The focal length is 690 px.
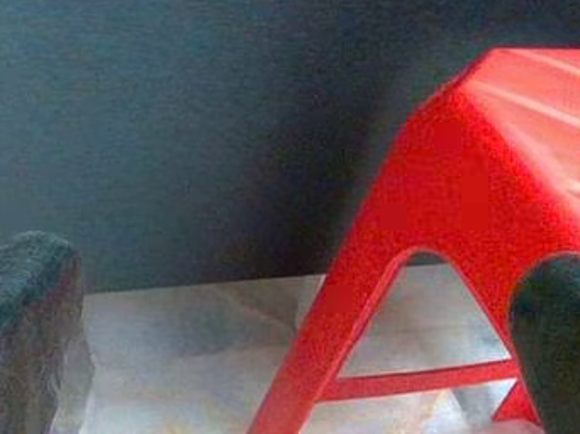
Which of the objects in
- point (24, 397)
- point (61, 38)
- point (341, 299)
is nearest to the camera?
point (24, 397)

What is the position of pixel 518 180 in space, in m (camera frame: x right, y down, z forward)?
(0.083, -0.013, 0.260)

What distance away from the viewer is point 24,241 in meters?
0.094

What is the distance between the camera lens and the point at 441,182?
30.2cm

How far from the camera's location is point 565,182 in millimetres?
253

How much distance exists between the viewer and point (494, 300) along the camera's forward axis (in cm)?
26.9

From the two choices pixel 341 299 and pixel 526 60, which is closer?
pixel 526 60

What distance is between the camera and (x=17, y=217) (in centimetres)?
39.0

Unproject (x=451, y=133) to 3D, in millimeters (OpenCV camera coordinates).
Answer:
(67, -35, 297)

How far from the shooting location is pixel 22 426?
74 mm

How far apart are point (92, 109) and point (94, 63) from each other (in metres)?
0.026

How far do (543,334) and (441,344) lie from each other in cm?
70.4

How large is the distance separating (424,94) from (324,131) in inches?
2.44

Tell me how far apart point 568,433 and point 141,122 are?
12.42 inches

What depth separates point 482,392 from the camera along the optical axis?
2.444 ft

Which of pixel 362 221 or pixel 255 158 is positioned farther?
pixel 255 158

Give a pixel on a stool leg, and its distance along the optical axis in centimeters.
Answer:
(304, 343), 44.3 centimeters

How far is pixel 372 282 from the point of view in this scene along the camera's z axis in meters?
0.357
